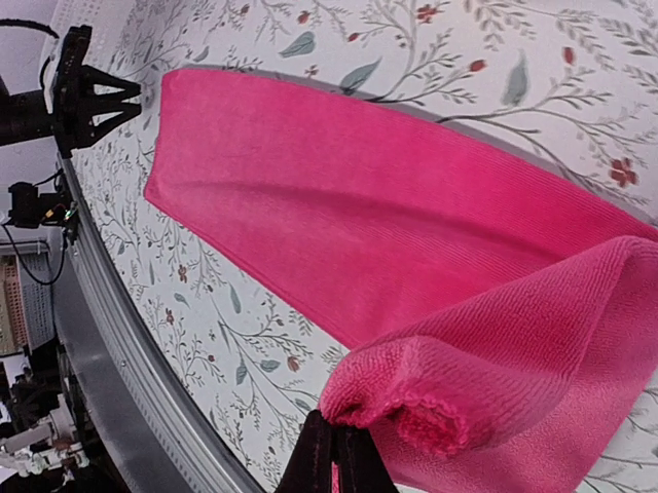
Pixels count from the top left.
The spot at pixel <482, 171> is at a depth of 15.6 cm.
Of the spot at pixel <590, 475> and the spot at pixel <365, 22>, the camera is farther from the spot at pixel <365, 22>.
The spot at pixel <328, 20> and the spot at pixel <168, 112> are 19.8 cm apart.
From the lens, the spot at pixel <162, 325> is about 36.3 cm away.
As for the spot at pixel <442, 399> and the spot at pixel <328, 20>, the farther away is the spot at pixel <328, 20>.
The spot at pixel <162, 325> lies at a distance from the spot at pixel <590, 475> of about 41.3 cm.
